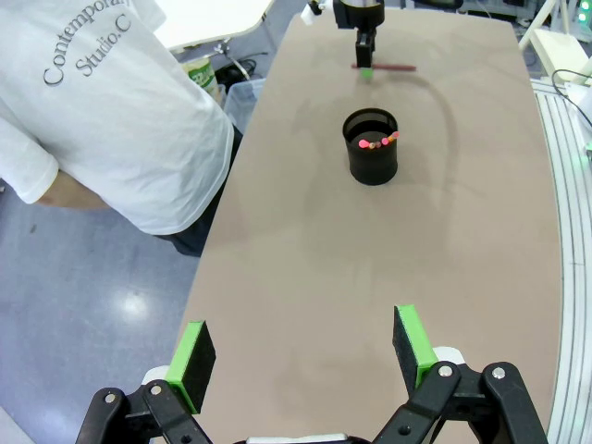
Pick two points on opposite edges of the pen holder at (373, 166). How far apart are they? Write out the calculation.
True size ~ 12.4 cm
Edge pixels: (370, 108), (370, 184)
Apparent size = 184 - 108 = 76 px
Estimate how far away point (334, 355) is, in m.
0.455
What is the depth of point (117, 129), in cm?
53.1
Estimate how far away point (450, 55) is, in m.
0.629
